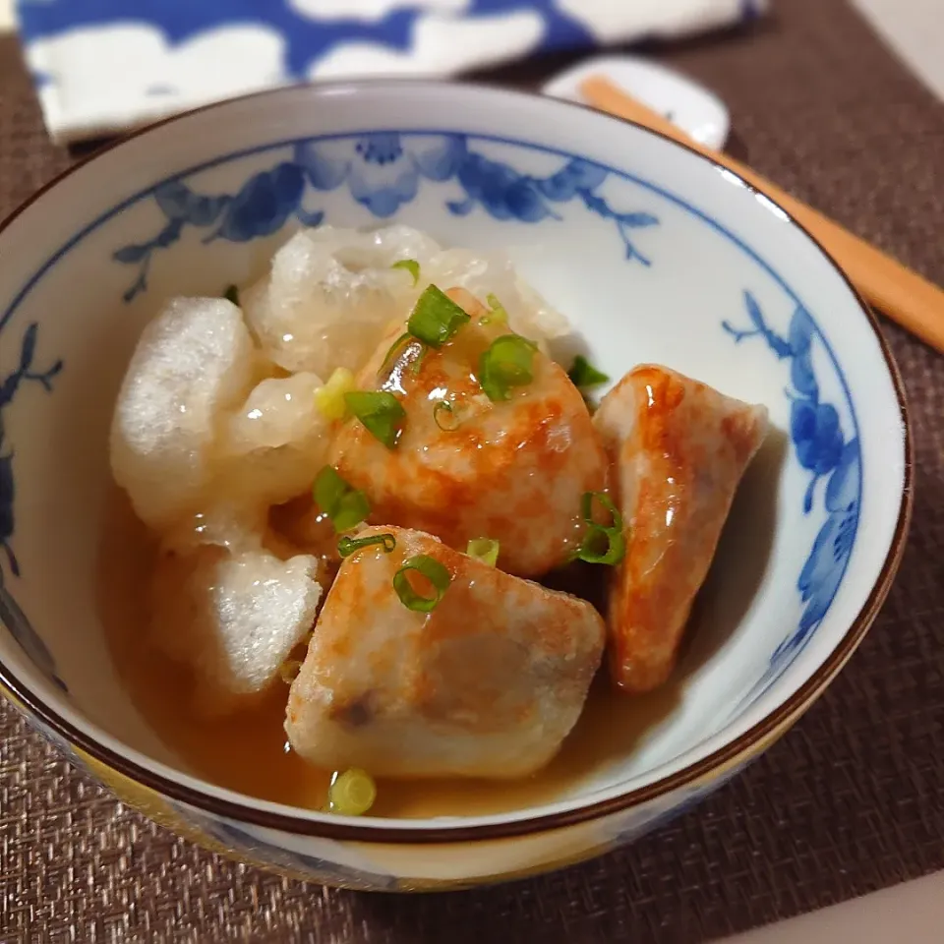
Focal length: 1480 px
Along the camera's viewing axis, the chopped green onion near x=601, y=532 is 20.4 cm out.
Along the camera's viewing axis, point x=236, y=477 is 21.4 cm out.
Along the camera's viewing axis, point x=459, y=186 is 23.6 cm out.
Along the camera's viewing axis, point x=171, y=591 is 21.2 cm out.
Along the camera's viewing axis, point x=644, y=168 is 22.4 cm out.
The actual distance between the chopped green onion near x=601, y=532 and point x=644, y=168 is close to 5.9 cm.
